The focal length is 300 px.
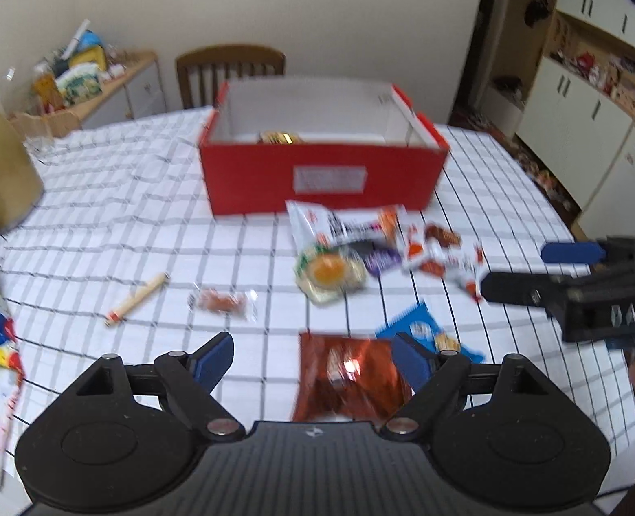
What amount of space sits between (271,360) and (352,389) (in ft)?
0.288

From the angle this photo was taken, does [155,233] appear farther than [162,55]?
No

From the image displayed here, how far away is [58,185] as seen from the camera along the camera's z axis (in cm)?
39.9

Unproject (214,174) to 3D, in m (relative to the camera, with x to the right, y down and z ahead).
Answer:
(-0.112, -0.091, 0.309)

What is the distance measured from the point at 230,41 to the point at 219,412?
1.250 metres

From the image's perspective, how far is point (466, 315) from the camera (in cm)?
29.9

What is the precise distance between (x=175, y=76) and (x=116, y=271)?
107.5 cm

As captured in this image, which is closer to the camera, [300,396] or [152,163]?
[300,396]

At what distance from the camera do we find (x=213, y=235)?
13.50 inches

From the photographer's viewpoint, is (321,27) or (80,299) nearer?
(80,299)

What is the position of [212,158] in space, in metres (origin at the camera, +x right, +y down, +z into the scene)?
(-0.108, -0.104, 0.293)

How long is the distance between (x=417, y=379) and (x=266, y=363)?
0.580 feet

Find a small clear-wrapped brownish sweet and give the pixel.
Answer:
(222, 303)

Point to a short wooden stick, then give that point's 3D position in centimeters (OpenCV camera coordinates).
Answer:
(137,296), at (-18.7, 3.9, 27.5)

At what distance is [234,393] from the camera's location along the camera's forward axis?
234 millimetres

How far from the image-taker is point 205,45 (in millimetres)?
907

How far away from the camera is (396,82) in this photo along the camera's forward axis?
110.9cm

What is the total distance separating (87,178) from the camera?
408mm

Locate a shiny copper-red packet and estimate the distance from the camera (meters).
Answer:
(348, 378), 0.200 meters

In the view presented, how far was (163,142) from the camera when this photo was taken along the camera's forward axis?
47.6 cm
